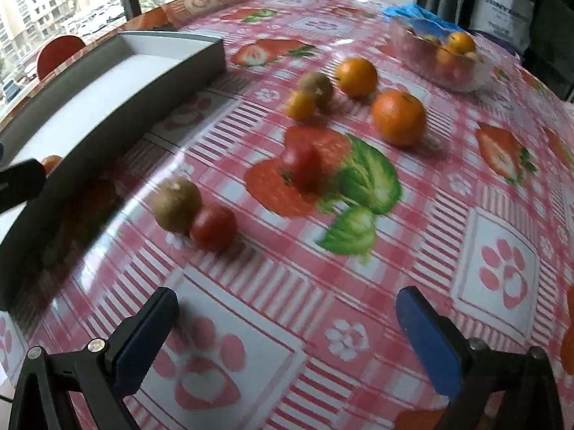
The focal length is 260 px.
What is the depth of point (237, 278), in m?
0.117
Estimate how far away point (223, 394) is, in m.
0.090
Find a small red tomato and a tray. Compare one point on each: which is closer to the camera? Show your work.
Small red tomato: pixel (213, 229), depth ≈ 11.2 cm
Tray: pixel (87, 117), depth ≈ 18.3 cm
Depths: 11.2 < 18.3
Closer: small red tomato
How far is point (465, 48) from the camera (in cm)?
18.9
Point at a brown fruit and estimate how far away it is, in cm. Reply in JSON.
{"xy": [176, 204], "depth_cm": 11.1}
